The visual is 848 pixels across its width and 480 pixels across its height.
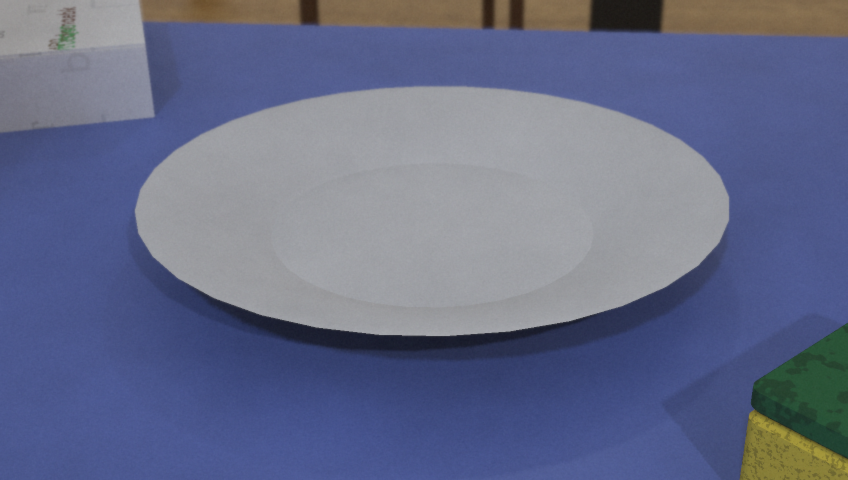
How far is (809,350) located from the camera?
21.9 centimetres

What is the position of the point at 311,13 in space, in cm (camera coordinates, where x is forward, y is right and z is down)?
(201.8, -20.1, -40.5)

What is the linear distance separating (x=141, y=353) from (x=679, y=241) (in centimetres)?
13.7

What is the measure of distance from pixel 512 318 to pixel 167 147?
18.0cm

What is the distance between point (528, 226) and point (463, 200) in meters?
0.025

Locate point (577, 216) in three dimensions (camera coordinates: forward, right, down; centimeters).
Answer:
(32.7, 4.5, -0.7)

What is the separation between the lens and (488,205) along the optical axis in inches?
13.17

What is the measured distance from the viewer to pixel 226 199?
325mm

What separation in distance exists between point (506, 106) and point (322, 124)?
62 mm

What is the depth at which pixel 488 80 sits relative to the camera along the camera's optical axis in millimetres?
447

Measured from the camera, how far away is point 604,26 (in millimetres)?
2916

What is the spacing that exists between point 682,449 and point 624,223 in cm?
9.1

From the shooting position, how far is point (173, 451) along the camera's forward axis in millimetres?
238

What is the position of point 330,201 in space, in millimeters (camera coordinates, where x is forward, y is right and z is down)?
(338, -28, -12)

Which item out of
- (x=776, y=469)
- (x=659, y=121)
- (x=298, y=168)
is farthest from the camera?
(x=659, y=121)

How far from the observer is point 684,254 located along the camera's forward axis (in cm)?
27.8

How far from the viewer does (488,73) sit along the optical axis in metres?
0.455

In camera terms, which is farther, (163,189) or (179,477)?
(163,189)

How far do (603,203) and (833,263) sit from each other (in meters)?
0.065

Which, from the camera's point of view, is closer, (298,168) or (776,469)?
(776,469)

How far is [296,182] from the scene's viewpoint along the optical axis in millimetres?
346

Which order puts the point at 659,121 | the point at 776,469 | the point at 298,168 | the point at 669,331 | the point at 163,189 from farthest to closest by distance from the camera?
the point at 659,121 → the point at 298,168 → the point at 163,189 → the point at 669,331 → the point at 776,469
